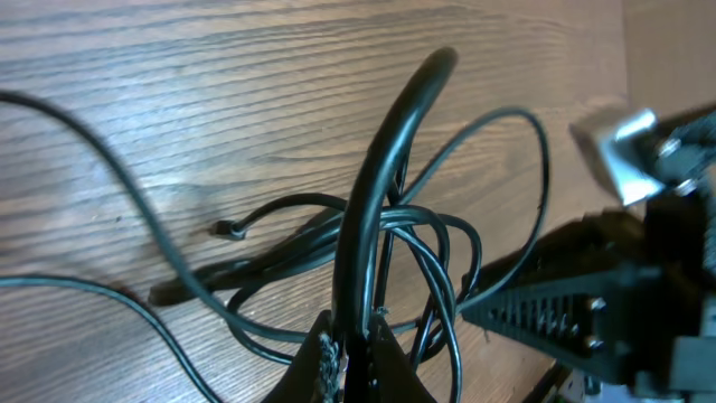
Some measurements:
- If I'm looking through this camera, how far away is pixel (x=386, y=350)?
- Approximately 0.071 m.
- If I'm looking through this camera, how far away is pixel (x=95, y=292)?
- Approximately 0.182 m.
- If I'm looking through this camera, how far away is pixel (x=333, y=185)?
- Approximately 0.277 m.
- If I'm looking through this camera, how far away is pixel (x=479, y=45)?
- Approximately 0.406 m.
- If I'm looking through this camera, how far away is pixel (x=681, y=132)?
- Approximately 0.146 m.
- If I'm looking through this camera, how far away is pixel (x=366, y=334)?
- Approximately 0.083 m.
